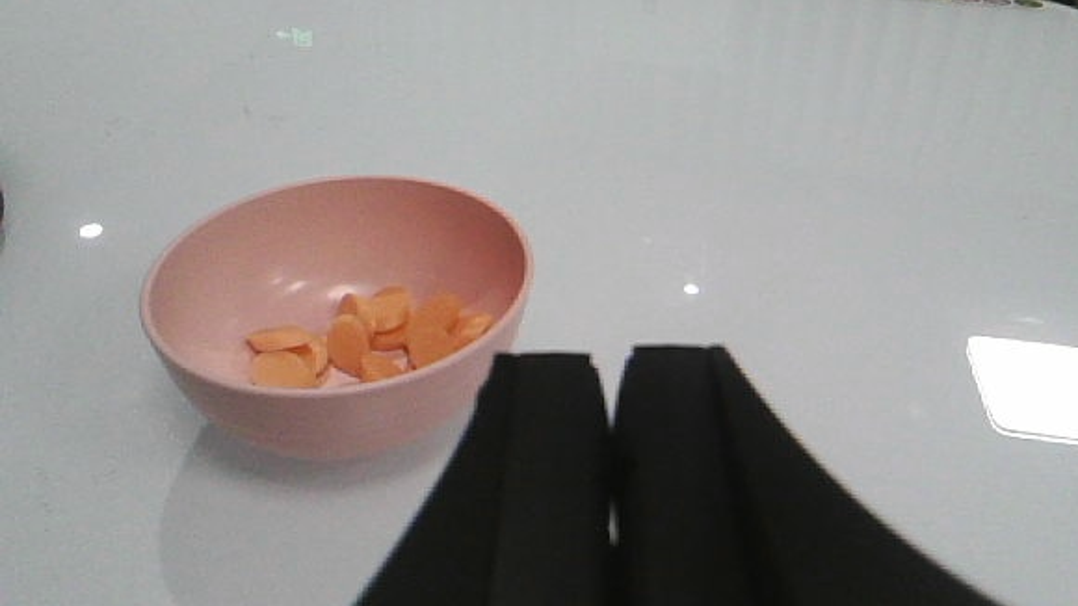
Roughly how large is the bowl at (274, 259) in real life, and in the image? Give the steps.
Actual size ≈ 12.2 cm
Edge pixels: (142, 317), (521, 317)
Size in pixels = 521 - 142 = 379 px
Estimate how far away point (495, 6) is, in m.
0.77
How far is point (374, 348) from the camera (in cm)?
36.4
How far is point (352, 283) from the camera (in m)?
0.39
